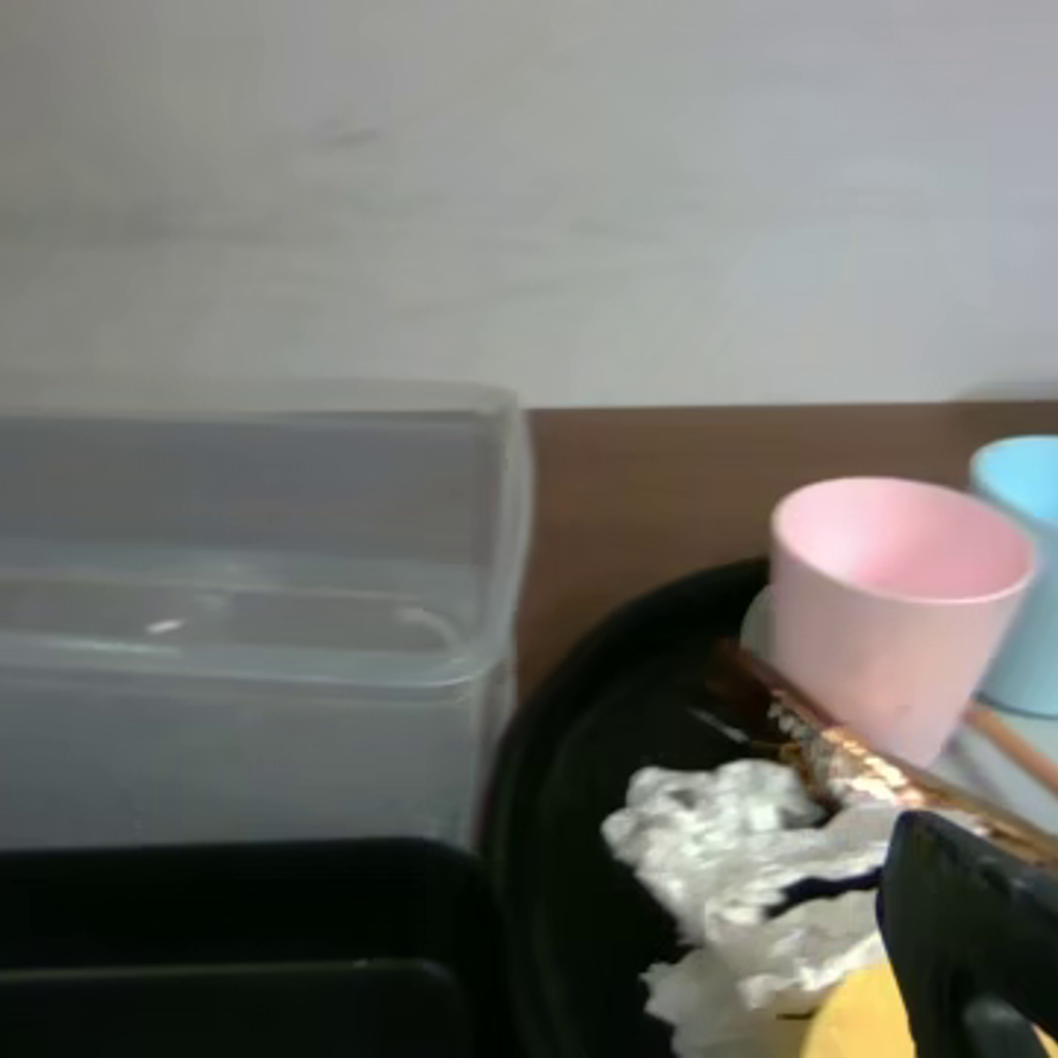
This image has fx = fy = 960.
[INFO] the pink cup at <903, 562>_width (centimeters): 7
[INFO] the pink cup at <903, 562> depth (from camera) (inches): 13
